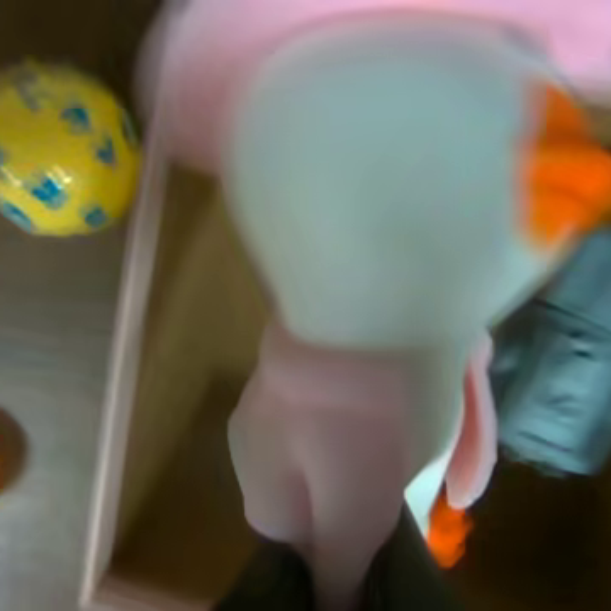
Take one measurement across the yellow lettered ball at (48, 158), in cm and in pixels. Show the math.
Actual size ~ 6.7 cm
Edge pixels: (38, 234), (62, 67)
Size in the image = sqrt((62 - 38)**2 + (234 - 67)**2) = 169 px
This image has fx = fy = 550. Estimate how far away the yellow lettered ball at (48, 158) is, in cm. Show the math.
Depth = focal length * actual size / size in the image = 550 * 6.7 / 169 = 21.8 cm
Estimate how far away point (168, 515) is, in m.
0.222
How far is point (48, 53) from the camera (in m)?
0.260
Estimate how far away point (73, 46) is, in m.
0.258
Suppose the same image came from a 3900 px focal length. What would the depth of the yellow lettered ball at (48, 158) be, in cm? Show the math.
Depth = focal length * actual size / size in the image = 3900 * 6.7 / 169 = 154.6 cm
